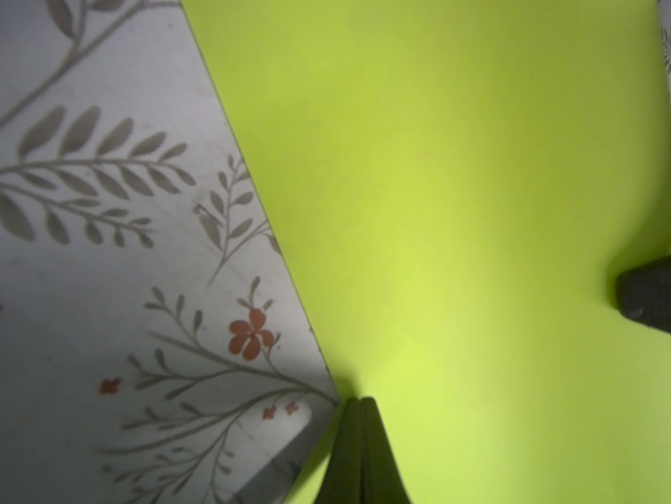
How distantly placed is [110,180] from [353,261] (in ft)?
0.22

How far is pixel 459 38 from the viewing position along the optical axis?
10.2 cm

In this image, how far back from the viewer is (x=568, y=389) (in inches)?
4.83

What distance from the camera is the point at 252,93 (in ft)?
0.27

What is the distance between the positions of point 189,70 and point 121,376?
0.07m

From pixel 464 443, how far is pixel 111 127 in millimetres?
149

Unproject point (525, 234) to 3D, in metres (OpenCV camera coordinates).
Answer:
(0.081, -0.007, 0.114)

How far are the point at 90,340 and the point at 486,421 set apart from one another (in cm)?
13.4

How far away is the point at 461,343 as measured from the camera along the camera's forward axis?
0.11 meters

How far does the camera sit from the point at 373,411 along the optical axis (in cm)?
8.5

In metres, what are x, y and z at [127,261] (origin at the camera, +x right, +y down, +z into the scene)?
(-0.051, 0.002, 0.074)

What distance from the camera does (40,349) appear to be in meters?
0.07

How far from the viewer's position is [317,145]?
0.09 meters

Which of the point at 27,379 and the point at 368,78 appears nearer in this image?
the point at 27,379

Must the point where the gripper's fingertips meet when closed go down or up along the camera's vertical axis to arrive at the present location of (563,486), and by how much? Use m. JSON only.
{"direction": "down", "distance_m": 0.053}

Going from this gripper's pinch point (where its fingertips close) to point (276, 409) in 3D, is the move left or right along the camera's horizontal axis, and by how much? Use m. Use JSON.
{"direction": "left", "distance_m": 0.026}

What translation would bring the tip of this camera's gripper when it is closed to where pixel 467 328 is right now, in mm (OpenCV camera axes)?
(44, -22, 12)

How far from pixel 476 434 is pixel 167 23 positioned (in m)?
0.16

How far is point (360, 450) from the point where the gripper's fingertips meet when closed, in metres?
0.03

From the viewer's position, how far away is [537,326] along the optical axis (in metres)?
0.12

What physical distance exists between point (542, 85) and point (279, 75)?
0.374 ft

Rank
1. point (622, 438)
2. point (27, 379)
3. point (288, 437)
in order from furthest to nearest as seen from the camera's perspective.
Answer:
point (622, 438)
point (288, 437)
point (27, 379)

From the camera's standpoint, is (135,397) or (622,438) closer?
(135,397)

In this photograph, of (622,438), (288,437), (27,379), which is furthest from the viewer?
(622,438)

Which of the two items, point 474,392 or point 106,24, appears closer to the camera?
point 106,24

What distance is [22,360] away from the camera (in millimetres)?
68

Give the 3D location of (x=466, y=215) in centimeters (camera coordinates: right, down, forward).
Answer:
(5.1, -1.3, 10.5)
